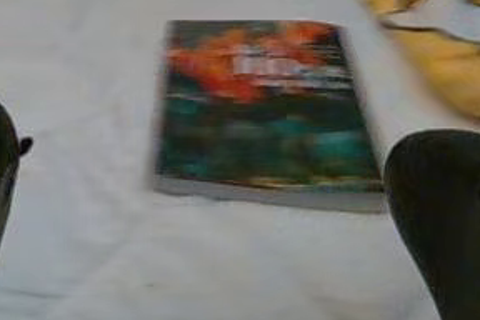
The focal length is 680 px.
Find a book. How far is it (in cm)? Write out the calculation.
Pixel: (259, 107)
Endpoints: (161, 104), (366, 118)
Size in pixels = √((366 - 161)² + (118 - 104)²) = 205 px
Real size ≈ 13.4 cm
Depth = focal length × real size / size in pixels = 680 × 13.4 / 205 = 44.4 cm
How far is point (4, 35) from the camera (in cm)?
56.7
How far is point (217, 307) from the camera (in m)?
0.35
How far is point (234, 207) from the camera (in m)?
0.38
